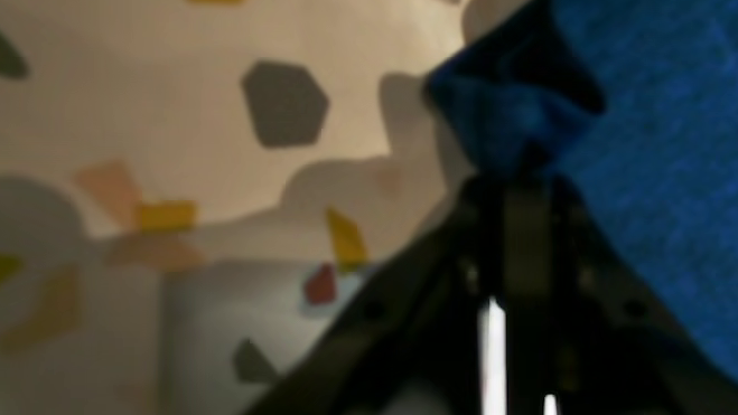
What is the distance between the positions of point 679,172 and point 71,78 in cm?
10.8

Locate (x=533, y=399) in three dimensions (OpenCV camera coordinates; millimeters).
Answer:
(26, 31, 94)

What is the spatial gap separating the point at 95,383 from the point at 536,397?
3.00 inches

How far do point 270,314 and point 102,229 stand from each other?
30 mm

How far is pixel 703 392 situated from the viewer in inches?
2.45

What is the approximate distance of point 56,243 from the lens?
4.36 inches

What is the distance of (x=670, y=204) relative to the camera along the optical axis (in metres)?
0.118

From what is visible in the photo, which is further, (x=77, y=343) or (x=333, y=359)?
(x=77, y=343)

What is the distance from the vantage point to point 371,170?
115 millimetres

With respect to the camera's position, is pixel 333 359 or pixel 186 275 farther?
pixel 186 275

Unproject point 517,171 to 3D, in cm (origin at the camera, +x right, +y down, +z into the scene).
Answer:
(2.7, -0.7, 10.9)

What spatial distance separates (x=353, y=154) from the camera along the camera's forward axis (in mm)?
114

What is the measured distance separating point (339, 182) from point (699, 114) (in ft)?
0.237

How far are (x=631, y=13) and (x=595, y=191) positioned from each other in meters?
0.034

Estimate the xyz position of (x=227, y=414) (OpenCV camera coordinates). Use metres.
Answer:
(-0.025, 0.039, 0.121)

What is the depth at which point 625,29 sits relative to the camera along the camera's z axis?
0.107 m

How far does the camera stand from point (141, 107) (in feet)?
0.354

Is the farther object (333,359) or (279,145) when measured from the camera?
(279,145)

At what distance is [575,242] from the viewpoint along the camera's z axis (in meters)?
0.094

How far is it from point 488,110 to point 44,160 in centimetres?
7.1

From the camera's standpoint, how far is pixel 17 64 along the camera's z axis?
104 millimetres
